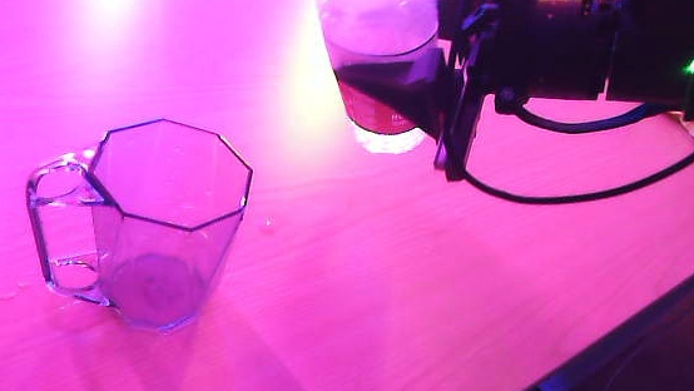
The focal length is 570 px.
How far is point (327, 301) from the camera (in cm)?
39.7
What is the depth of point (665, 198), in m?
0.629
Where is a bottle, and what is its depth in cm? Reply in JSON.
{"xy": [378, 19], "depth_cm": 33.8}
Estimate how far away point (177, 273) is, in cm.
30.3
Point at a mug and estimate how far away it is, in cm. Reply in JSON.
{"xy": [137, 217], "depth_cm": 26.1}
